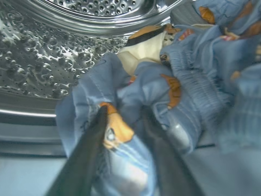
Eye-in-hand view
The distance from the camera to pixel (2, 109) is 0.128 m.
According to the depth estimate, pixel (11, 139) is 0.120 m from the camera.
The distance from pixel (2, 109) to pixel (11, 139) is 0.033 m.
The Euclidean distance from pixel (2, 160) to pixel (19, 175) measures 0.021 m.
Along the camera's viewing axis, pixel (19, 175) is 0.108 m out.
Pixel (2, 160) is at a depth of 0.111 m.
